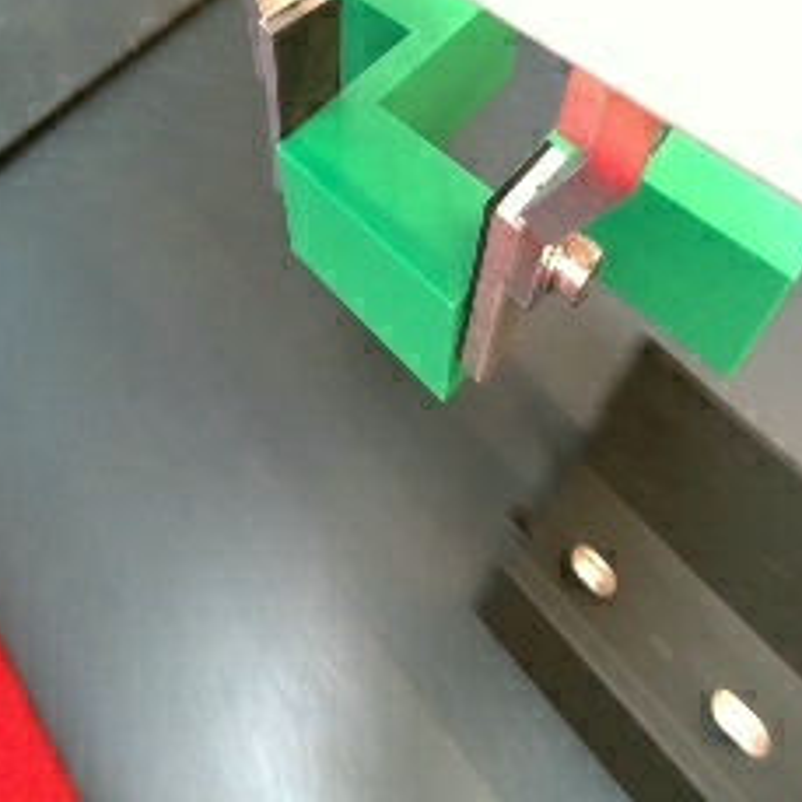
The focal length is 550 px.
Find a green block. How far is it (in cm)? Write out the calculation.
Pixel: (386, 222)
Edge pixels: (282, 147), (479, 179)
Size in the image = sqrt((479 - 282)^2 + (179 - 147)^2) = 200 px
Physical size: about 5.5 cm
Distance = focal length * physical size / size in the image = 550 * 5.5 / 200 = 15.1 cm
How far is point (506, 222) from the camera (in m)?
0.112
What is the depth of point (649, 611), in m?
0.181
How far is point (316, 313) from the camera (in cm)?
23.8
